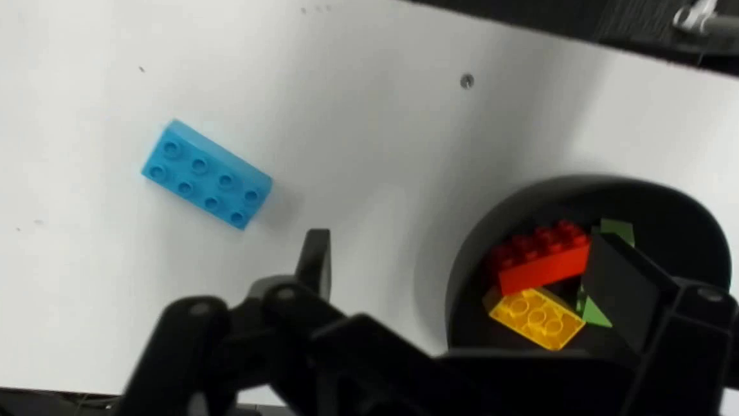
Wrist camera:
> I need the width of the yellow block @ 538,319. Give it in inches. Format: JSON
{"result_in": 1.4}
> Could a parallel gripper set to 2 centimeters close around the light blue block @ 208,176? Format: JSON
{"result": false}
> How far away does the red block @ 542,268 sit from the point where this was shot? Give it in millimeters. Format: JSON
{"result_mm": 292}
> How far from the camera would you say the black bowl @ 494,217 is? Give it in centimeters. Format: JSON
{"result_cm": 29.9}
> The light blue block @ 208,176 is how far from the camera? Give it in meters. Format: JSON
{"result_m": 0.271}
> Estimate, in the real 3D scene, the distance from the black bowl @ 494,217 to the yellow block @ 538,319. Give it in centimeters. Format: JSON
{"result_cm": 7.9}
